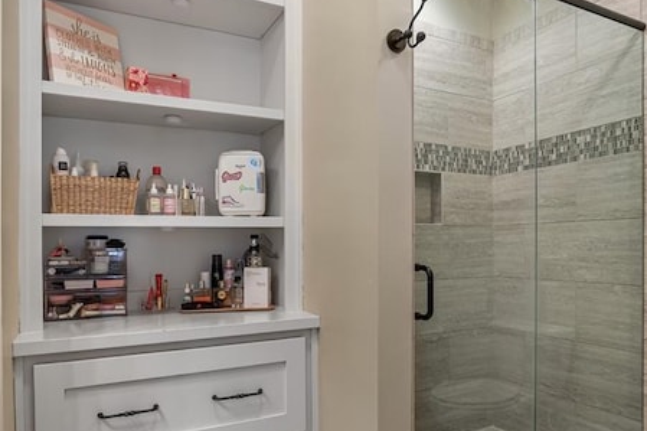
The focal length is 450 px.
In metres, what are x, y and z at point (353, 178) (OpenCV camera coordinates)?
(0.09, -0.11, 1.42)

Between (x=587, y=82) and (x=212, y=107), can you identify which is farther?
(x=587, y=82)

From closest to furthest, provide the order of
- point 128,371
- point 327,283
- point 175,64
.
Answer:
point 128,371 → point 327,283 → point 175,64

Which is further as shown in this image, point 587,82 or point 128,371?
point 587,82

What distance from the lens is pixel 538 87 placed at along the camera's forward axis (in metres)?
2.03

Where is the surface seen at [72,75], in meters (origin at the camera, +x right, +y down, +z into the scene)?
(-0.86, -0.48, 1.56)

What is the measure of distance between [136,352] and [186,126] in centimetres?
96

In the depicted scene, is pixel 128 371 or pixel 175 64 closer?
pixel 128 371

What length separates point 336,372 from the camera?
4.86 ft

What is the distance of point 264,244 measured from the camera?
1.96 m

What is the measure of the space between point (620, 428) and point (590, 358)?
0.31 metres

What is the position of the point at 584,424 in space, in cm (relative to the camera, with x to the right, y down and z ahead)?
(118, 95, 203)

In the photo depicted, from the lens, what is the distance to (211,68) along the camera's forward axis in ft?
6.49

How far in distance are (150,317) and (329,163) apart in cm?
87

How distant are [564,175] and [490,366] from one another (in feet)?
3.01

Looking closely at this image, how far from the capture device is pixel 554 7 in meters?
1.96

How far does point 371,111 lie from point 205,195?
2.98 ft

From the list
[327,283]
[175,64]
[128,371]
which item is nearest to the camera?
[128,371]

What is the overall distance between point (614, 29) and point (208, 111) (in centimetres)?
177

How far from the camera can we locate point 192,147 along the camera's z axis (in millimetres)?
1930

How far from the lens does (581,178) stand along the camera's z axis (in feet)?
6.80

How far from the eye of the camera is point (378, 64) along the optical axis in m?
1.33

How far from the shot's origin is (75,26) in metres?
1.61
